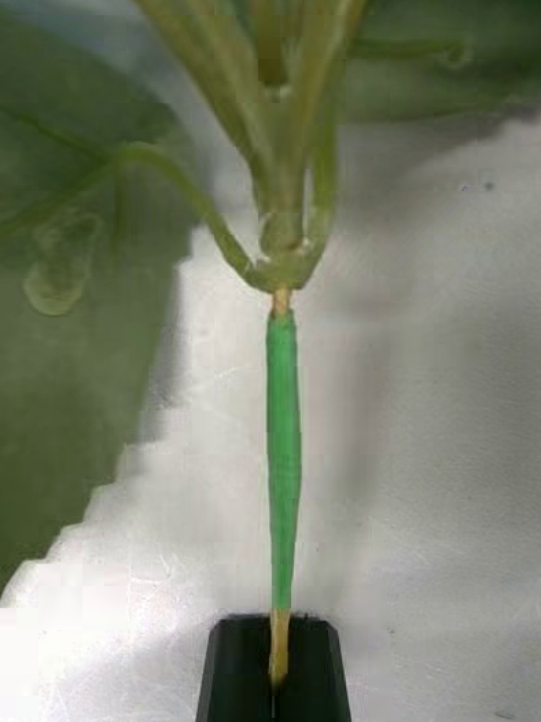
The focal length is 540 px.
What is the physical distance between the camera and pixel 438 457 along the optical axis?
0.088 m

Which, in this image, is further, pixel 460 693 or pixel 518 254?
pixel 460 693

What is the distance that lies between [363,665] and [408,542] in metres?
0.029

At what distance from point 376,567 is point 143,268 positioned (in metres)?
0.065

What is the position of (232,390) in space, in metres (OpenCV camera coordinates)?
(-0.006, 0.005, 0.086)

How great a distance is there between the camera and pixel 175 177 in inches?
2.92

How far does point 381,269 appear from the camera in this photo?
79 millimetres

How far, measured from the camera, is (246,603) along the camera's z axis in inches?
3.87

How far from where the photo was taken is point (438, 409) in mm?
86

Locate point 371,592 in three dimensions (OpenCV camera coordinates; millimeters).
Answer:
(18, 42, 96)

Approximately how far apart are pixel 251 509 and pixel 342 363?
0.030 metres

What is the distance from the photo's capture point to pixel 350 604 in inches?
3.84

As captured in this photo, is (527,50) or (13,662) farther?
(13,662)

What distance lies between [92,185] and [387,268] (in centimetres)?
4.3

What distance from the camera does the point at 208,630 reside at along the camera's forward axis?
3.96 inches

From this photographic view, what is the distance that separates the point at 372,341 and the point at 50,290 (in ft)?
0.159

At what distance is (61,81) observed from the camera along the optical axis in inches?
2.79

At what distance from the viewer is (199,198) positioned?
75 millimetres

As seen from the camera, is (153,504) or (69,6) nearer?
(69,6)

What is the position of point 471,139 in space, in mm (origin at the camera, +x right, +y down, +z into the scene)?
(28, -31, 74)

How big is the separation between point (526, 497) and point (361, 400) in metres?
0.034
